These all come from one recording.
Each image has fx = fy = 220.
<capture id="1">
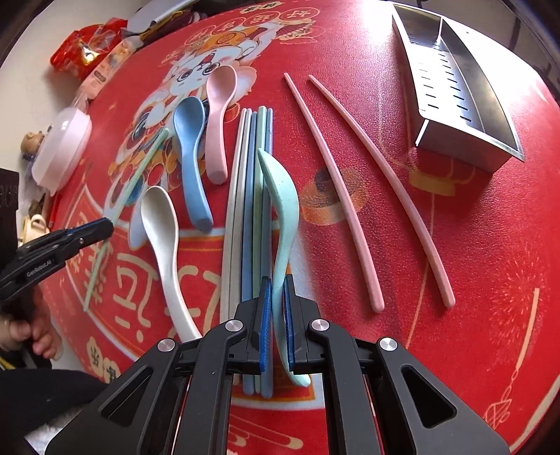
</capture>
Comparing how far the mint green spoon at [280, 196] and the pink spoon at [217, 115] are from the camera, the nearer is the mint green spoon.
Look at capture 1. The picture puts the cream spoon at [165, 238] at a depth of 16 cm.
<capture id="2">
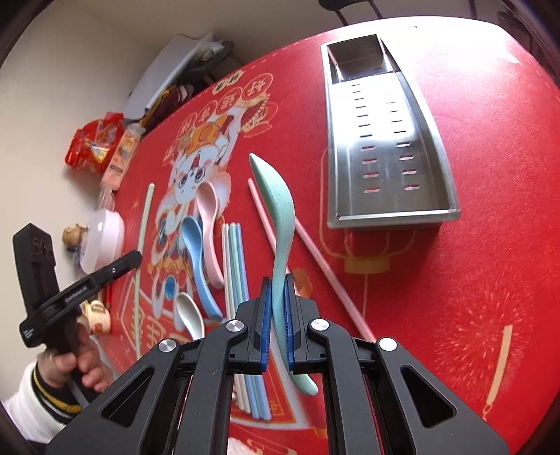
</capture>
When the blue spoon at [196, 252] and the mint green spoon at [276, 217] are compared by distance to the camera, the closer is the mint green spoon.
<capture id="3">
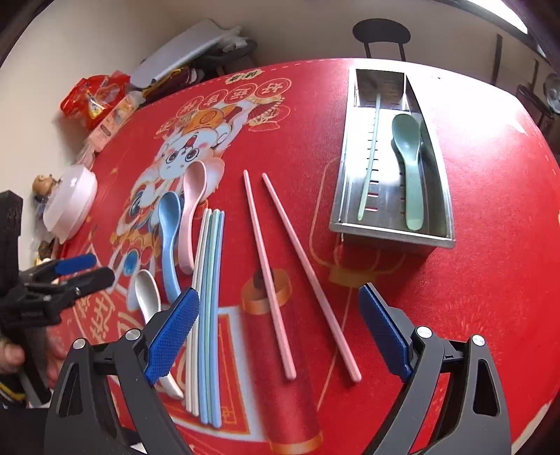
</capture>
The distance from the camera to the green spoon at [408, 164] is 17 cm.
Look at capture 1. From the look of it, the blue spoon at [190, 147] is 17 cm from the camera.
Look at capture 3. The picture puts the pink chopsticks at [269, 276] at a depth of 18 cm.
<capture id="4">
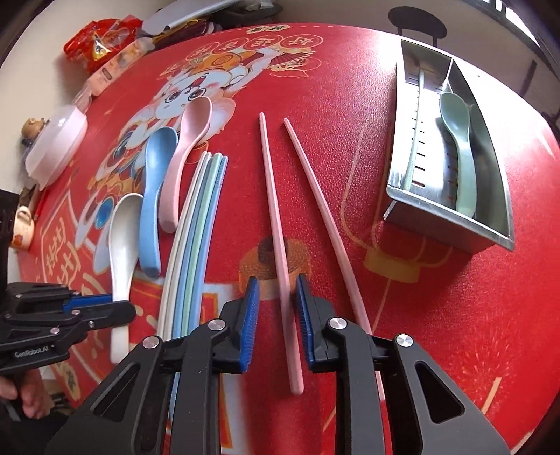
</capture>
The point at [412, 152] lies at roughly 14 cm from the camera.
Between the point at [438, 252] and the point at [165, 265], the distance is 20 cm.
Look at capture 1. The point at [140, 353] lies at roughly 15 cm from the camera.
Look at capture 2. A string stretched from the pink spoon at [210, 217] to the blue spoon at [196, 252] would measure 5 cm.
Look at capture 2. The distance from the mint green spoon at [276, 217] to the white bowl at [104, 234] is 53 cm.
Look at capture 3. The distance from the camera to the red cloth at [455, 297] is 13 cm.
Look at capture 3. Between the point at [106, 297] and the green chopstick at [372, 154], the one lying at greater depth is the point at [106, 297].
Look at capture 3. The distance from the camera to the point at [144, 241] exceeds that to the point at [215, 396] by 12 cm.
